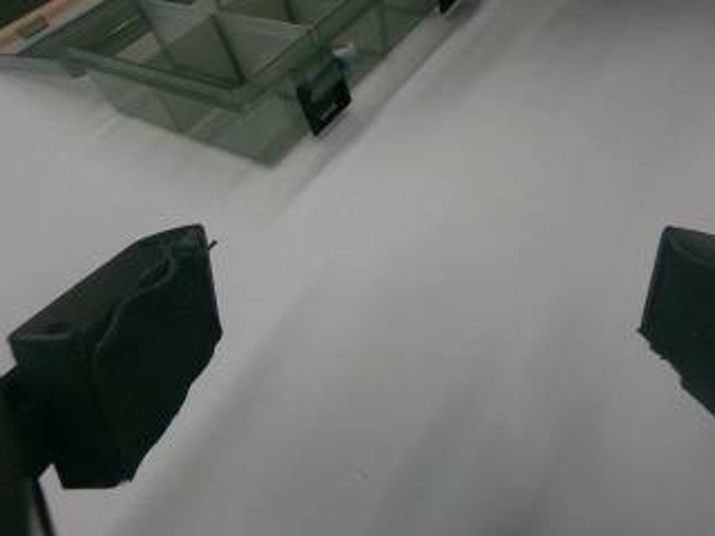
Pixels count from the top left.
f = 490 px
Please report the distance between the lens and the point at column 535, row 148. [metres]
0.200
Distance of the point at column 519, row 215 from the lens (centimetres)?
18.0
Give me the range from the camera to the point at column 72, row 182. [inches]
10.0
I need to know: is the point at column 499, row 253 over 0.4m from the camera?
no
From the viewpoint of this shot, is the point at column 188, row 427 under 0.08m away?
no
